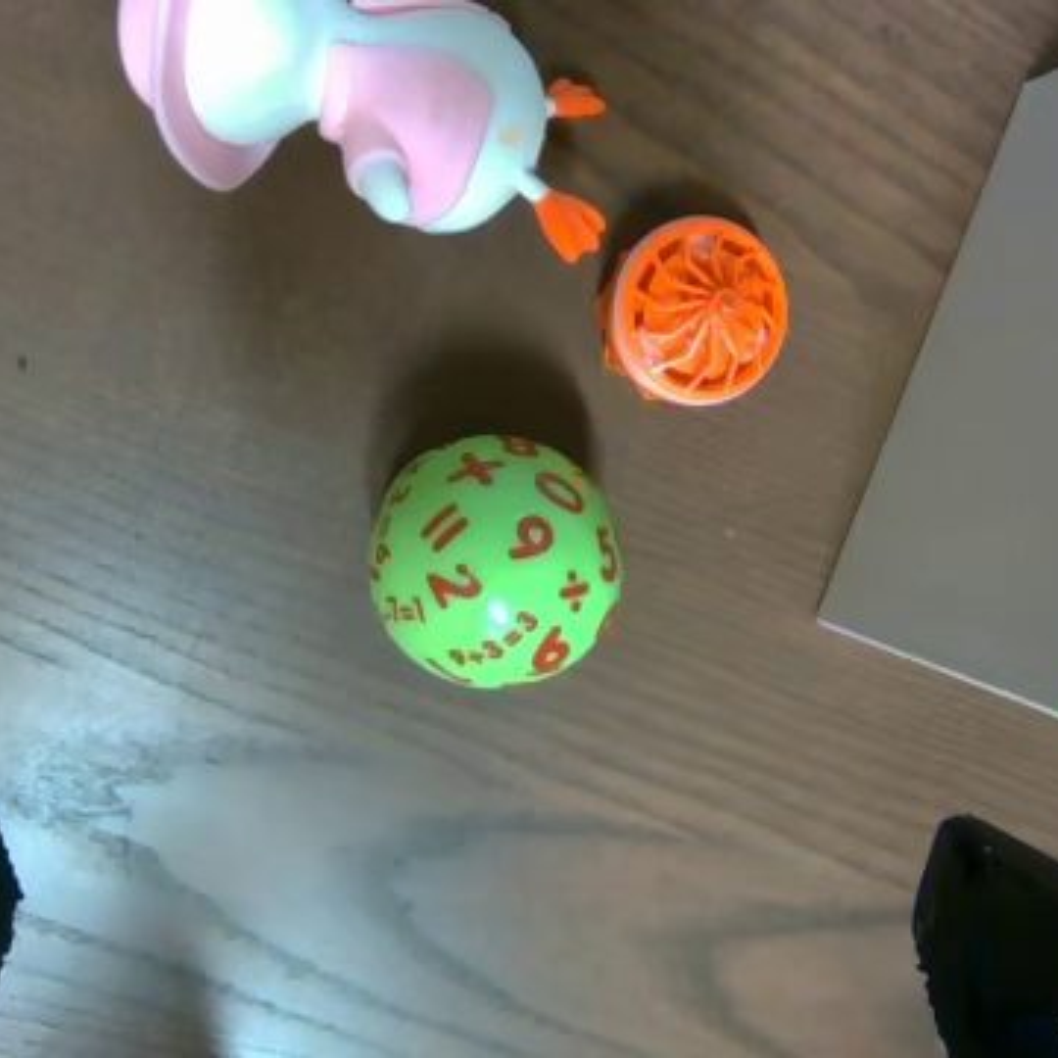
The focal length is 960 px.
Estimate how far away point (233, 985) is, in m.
0.289
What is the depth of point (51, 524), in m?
0.263
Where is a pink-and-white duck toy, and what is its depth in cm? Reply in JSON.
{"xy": [404, 72], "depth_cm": 21.9}
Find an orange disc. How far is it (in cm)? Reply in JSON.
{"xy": [692, 307], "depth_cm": 26.3}
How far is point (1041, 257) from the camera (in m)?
0.260
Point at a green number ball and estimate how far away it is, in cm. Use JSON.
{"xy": [495, 568], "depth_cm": 22.1}
